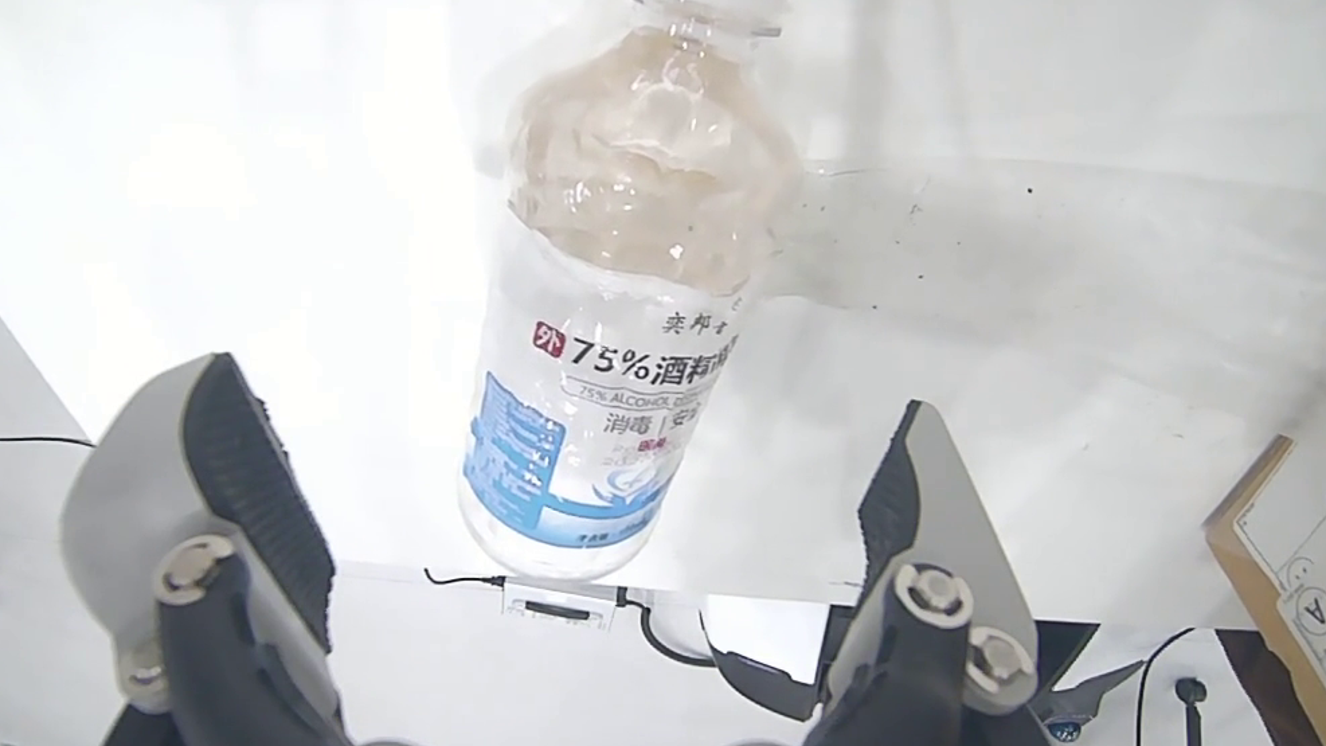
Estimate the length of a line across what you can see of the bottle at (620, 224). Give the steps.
Physical size ~ 5.8 cm
Endpoints: (507, 206), (773, 250)
Size in the image = sqrt((773 - 507)**2 + (250 - 206)**2) = 270 px
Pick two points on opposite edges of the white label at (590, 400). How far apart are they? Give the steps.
Physical size ~ 5.4 cm
Endpoints: (481, 365), (691, 432)
Size in the image = sqrt((691 - 481)**2 + (432 - 365)**2) = 220 px
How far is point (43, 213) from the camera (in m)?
0.209
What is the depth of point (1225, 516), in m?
0.225
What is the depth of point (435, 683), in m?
1.804
